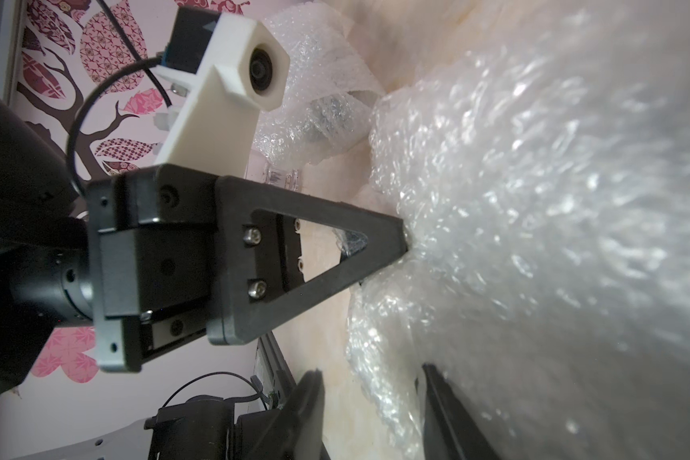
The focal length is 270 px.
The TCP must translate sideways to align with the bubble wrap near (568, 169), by 4.1 cm to the right.
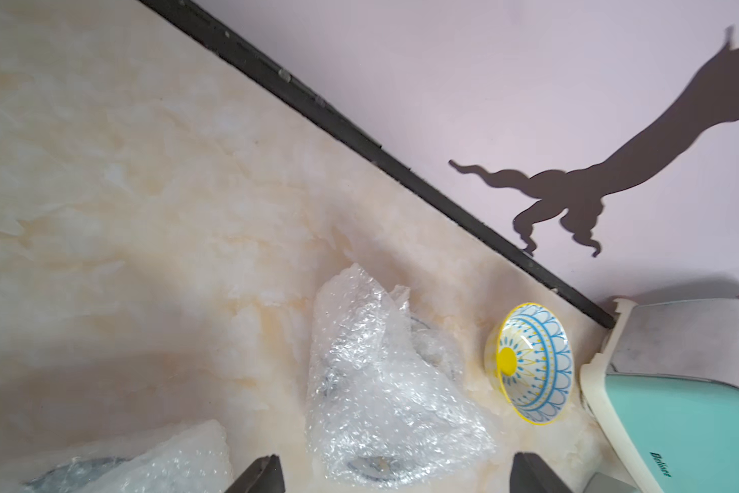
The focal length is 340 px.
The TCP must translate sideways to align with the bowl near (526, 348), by 16.6 cm to the right.
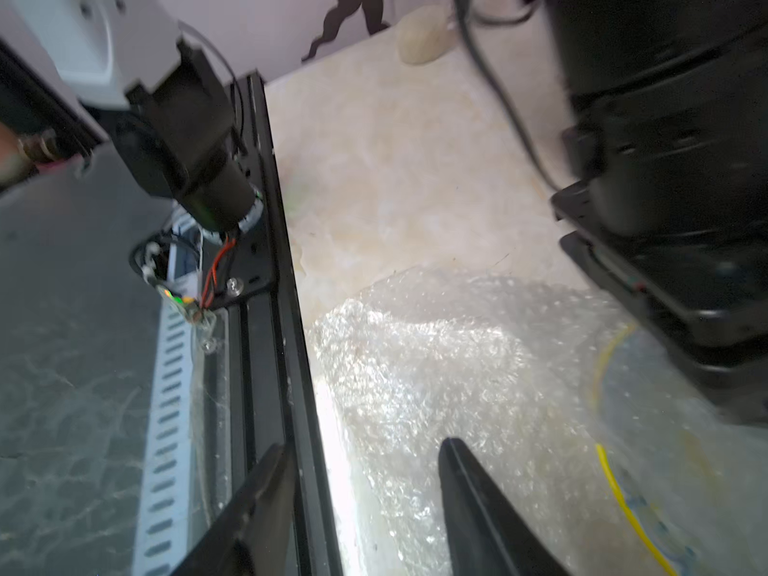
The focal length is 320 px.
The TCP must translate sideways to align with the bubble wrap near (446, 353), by 5.5 cm to the right.
